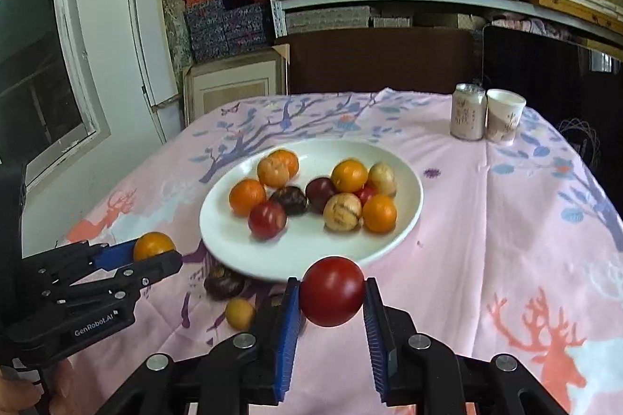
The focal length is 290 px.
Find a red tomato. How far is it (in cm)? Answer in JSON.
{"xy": [332, 291], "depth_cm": 10.8}
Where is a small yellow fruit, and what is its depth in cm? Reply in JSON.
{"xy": [239, 313], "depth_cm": 22.5}
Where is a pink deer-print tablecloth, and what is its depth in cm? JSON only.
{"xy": [544, 250], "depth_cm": 24.9}
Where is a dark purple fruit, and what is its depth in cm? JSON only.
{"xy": [224, 284], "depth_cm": 25.4}
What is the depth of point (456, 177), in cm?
38.0
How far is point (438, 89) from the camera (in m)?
1.12
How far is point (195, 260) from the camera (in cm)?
30.6
